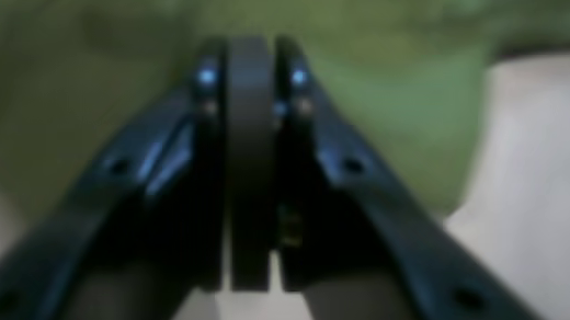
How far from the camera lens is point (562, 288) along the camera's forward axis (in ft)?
0.621

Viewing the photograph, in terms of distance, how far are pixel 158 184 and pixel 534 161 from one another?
0.495 feet

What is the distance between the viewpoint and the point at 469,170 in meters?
0.193

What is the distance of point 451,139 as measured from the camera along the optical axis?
194 mm

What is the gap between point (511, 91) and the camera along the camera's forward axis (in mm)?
204

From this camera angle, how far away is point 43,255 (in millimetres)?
68

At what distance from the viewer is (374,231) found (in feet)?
0.242

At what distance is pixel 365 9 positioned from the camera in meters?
0.206

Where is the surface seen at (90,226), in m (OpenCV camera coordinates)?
(-0.024, 0.008, 0.072)

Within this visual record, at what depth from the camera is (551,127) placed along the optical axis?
0.201 meters

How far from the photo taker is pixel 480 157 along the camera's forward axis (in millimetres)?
198

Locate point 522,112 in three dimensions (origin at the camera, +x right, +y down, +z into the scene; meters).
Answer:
(0.078, -0.016, 0.202)

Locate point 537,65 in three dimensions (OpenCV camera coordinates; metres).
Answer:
(0.085, -0.033, 0.206)

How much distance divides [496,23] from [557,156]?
0.048 meters

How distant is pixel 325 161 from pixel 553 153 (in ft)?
0.457
